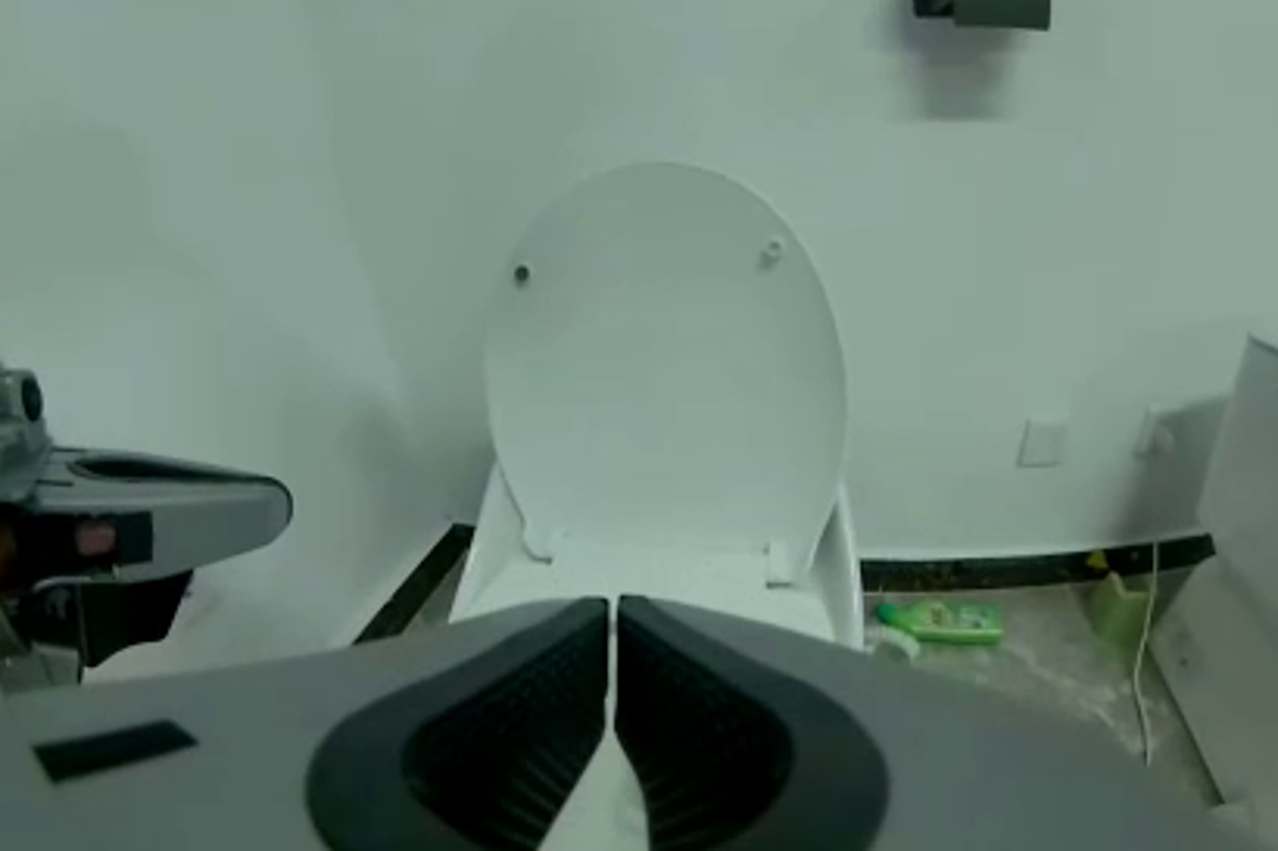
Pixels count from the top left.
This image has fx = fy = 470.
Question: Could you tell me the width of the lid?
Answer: The lid has a width of 358 mm.

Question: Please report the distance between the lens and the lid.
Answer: Judging by eye, the lid is 455 mm from the camera.

